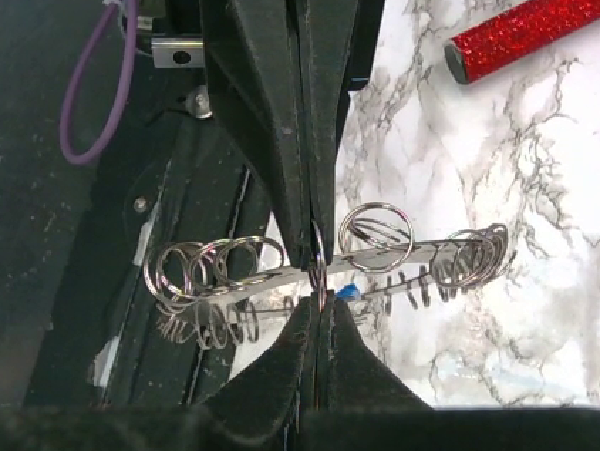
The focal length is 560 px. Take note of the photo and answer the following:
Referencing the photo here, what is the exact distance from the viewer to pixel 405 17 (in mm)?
480

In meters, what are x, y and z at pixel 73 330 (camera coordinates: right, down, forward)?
(-0.177, 0.083, 0.452)

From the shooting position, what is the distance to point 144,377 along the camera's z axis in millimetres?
435

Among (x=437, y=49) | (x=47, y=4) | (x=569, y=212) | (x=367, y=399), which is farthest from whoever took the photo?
(x=47, y=4)

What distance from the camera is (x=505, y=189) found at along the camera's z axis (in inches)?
16.71

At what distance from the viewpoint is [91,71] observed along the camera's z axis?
1.686 feet

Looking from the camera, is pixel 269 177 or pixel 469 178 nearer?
pixel 269 177

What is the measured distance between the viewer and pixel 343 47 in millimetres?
153

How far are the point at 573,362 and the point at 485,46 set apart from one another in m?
0.245

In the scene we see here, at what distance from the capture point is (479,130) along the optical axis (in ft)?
1.447

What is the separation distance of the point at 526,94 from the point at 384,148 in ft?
0.409

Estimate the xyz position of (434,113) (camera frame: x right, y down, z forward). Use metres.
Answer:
(0.110, -0.092, 0.452)

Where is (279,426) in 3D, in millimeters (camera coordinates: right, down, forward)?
(-2, 25, 69)

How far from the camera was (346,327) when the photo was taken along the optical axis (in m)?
0.119

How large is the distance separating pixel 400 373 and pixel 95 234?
269 millimetres

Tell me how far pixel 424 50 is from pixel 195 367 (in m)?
0.319

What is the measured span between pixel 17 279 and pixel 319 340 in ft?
1.408

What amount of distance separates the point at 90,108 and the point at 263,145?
0.371 metres

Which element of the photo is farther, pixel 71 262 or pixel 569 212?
pixel 71 262

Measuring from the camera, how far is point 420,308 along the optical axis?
1.354 feet

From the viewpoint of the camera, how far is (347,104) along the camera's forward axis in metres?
0.207

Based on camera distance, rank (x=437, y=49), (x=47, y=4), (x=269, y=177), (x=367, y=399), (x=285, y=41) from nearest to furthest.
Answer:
(x=367, y=399) < (x=285, y=41) < (x=269, y=177) < (x=437, y=49) < (x=47, y=4)

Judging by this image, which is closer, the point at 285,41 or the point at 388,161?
the point at 285,41
